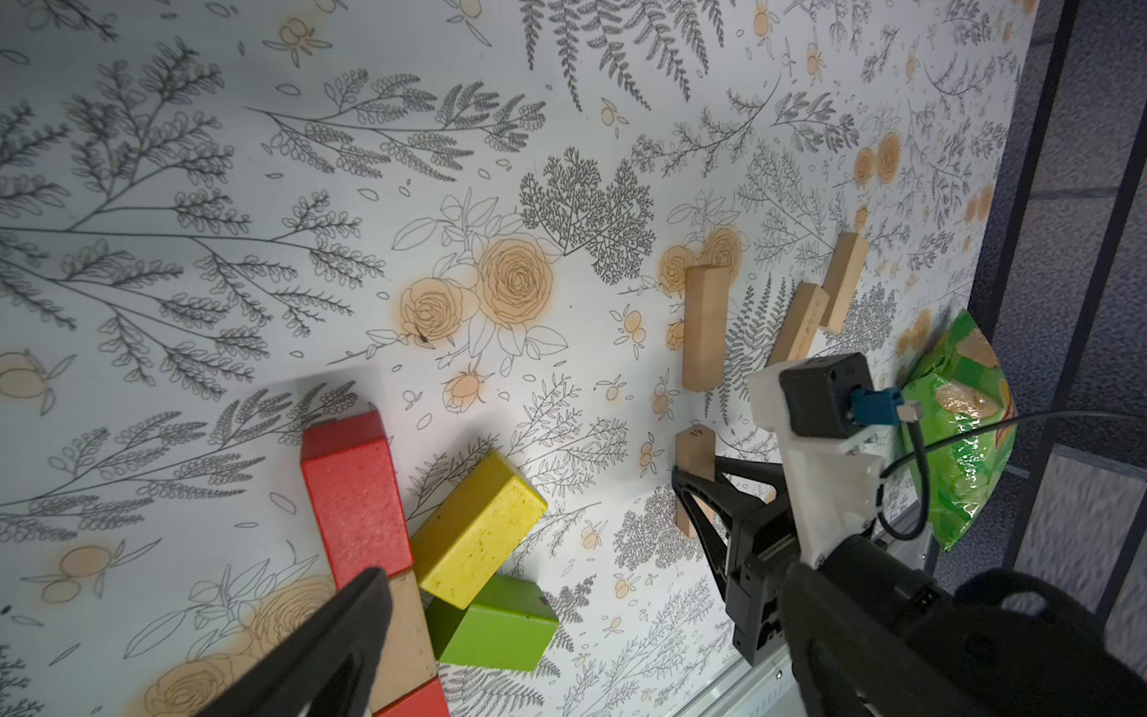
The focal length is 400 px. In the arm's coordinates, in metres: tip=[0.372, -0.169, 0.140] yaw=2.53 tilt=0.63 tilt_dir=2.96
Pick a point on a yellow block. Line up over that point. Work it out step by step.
Yellow block: at (475, 529)
Going straight down, the gripper lands at: (441, 421)
Offset right in the image: about 0.004 m
Offset up in the image: about -0.040 m
Image right, in the arm's axes = (cos(yaw), sin(yaw)) = (cos(2.53), sin(2.53)) = (-0.819, 0.574)
Image up, in the arm's axes = (-sin(yaw), cos(yaw)) = (-0.574, -0.819)
Move = offset right * image right + offset up * image up = 0.004 * (-0.819, 0.574) + (-0.040) * (-0.574, -0.819) = (0.020, 0.035) m
New position = tip + move = (0.372, -0.169) + (0.020, 0.035) = (0.392, -0.134) m
Length of the move = sqrt(0.020^2 + 0.035^2) = 0.040 m
Lined up to begin with (within 0.02 m)? 0.040 >= 0.02, so no
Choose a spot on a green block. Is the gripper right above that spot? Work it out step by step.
Green block: at (499, 633)
Going straight down, the gripper lands at: (441, 421)
Offset right in the image: about 0.014 m
Offset up in the image: about -0.101 m
Image right, in the arm's axes = (cos(yaw), sin(yaw)) = (cos(2.53), sin(2.53)) = (-0.819, 0.574)
Image up, in the arm's axes = (-sin(yaw), cos(yaw)) = (-0.574, -0.819)
Move = offset right * image right + offset up * image up = 0.014 * (-0.819, 0.574) + (-0.101) * (-0.574, -0.819) = (0.047, 0.091) m
New position = tip + move = (0.372, -0.169) + (0.047, 0.091) = (0.419, -0.078) m
Length of the move = sqrt(0.047^2 + 0.091^2) = 0.102 m
Lined up (within 0.02 m)? 0.102 >= 0.02, so no
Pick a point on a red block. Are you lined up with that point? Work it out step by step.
Red block: at (348, 469)
Going straight down, the gripper lands at: (441, 421)
Offset right in the image: about -0.041 m
Offset up in the image: about -0.001 m
Image right, in the arm's axes = (cos(yaw), sin(yaw)) = (cos(2.53), sin(2.53)) = (-0.819, 0.574)
Image up, in the arm's axes = (-sin(yaw), cos(yaw)) = (-0.574, -0.819)
Move = offset right * image right + offset up * image up = -0.041 * (-0.819, 0.574) + (-0.001) * (-0.574, -0.819) = (0.034, -0.023) m
New position = tip + move = (0.372, -0.169) + (0.034, -0.023) = (0.406, -0.192) m
Length of the move = sqrt(0.034^2 + (-0.023)^2) = 0.041 m
Lined up (within 0.02 m)? 0.041 >= 0.02, so no
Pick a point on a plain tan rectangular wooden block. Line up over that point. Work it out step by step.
Plain tan rectangular wooden block: at (707, 279)
Going straight down, the gripper lands at: (441, 421)
Offset right in the image: about 0.155 m
Offset up in the image: about 0.059 m
Image right, in the arm's axes = (cos(yaw), sin(yaw)) = (cos(2.53), sin(2.53)) = (-0.819, 0.574)
Image up, in the arm's axes = (-sin(yaw), cos(yaw)) = (-0.574, -0.819)
Move = offset right * image right + offset up * image up = 0.155 * (-0.819, 0.574) + 0.059 * (-0.574, -0.819) = (-0.161, 0.041) m
New position = tip + move = (0.372, -0.169) + (-0.161, 0.041) = (0.211, -0.128) m
Length of the move = sqrt((-0.161)^2 + 0.041^2) = 0.166 m
Lined up to begin with (within 0.02 m)? 0.166 >= 0.02, so no
